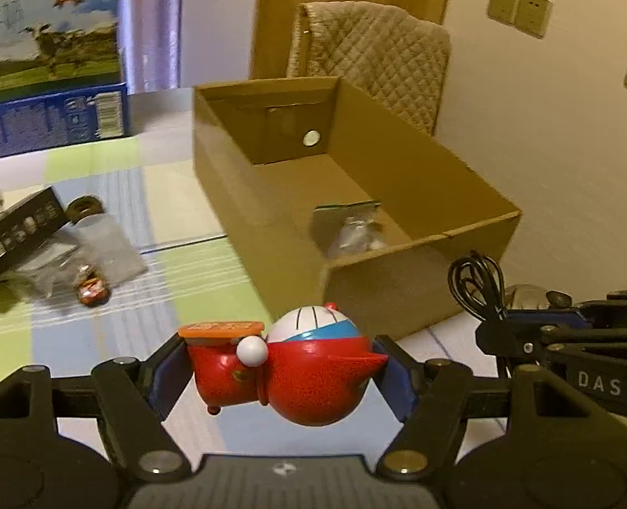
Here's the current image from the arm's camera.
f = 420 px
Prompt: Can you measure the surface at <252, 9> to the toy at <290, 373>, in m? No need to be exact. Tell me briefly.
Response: Estimated: 0.83 m.

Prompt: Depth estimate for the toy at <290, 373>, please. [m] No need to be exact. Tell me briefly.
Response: Somewhere near 0.13 m.

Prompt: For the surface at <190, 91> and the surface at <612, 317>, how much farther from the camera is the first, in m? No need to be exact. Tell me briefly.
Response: Around 0.58 m, I think.

